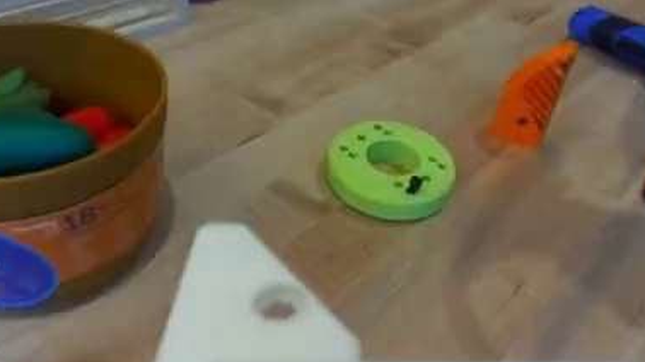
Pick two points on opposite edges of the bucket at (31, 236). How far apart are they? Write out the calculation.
Physical size ≈ 15.3 cm
Opposite edges: (5, 24), (5, 308)
Size in the image = 308 - 24 = 284 px
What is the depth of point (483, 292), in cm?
36.8
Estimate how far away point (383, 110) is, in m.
0.505
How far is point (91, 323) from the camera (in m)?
0.315
